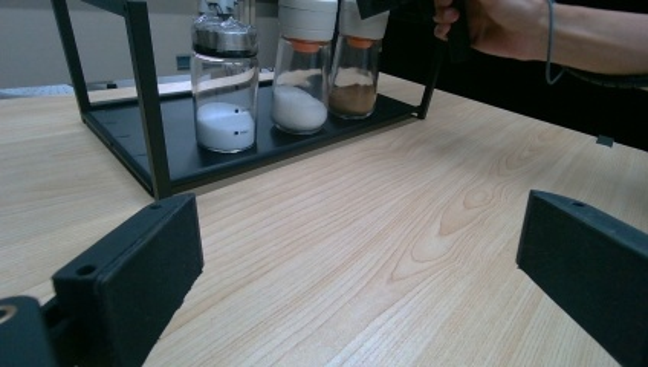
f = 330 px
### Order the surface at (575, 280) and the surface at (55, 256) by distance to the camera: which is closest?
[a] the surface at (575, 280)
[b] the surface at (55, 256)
[a] the surface at (575, 280)

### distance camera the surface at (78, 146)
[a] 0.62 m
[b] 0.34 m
[b] 0.34 m

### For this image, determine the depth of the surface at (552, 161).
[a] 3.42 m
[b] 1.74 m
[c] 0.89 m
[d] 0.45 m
[d] 0.45 m

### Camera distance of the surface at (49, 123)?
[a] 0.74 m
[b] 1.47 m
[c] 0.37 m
[c] 0.37 m

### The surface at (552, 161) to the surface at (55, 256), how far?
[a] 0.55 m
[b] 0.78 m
[a] 0.55 m

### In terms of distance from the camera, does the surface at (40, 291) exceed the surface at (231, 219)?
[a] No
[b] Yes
[a] No

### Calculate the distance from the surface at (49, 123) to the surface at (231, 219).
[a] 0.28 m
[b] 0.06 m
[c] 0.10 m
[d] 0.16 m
[a] 0.28 m

